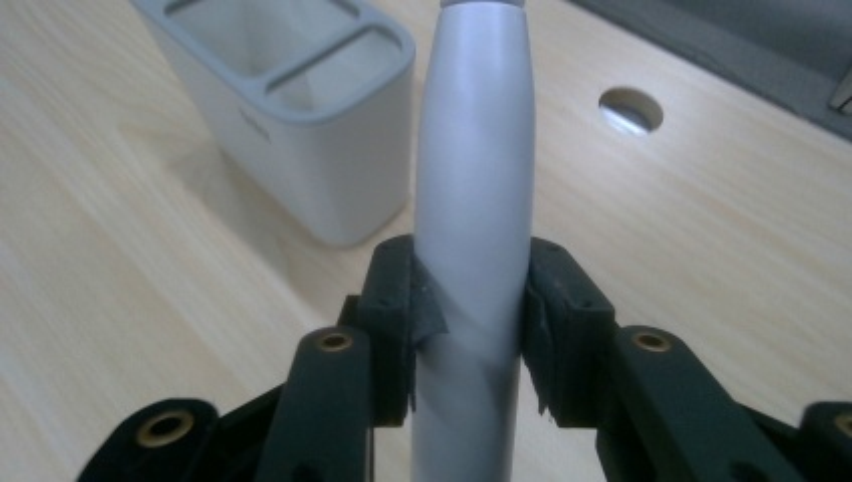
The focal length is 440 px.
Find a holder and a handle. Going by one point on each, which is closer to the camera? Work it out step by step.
Holder: at (304, 131), depth ≈ 17.3 cm
Handle: at (473, 201), depth ≈ 8.3 cm
Comparison: 8.3 < 17.3
Closer: handle
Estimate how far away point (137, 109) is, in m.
0.318
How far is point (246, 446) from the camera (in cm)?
6.4
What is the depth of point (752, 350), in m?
0.250
